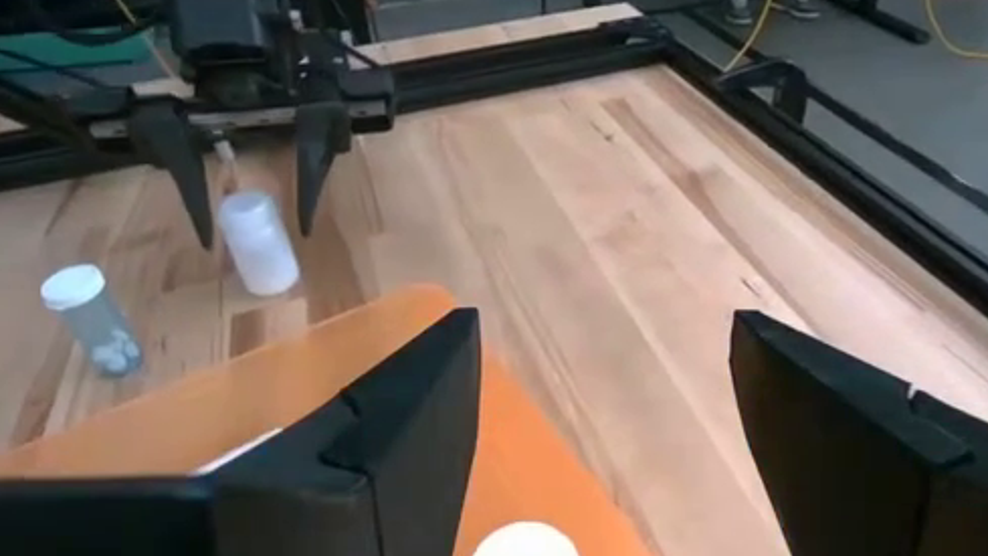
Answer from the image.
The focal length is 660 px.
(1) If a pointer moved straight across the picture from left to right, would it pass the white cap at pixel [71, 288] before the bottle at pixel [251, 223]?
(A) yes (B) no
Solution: (A) yes
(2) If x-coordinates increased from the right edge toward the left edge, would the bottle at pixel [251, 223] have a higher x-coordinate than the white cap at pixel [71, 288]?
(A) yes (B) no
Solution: (B) no
